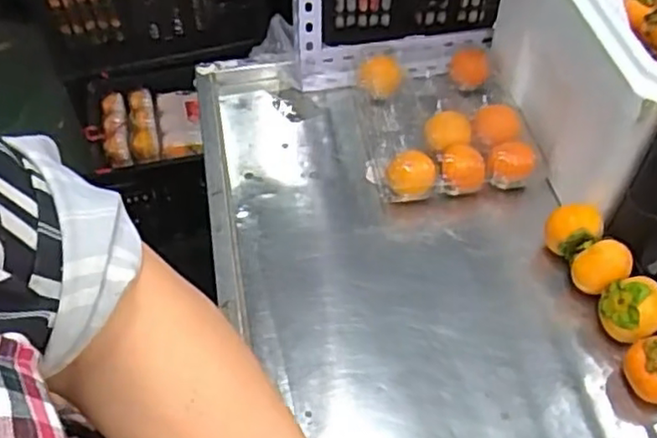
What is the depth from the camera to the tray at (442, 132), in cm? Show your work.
Opposite edges: (361, 124), (524, 124)
Actual size parallel to the image plane ≈ 18.1 cm
Size in the image = 524 - 361 = 163 px
Focal length ≈ 650 px
Distance from the camera = focal length · actual size / size in the image = 650 · 18.1 / 163 = 72.2 cm
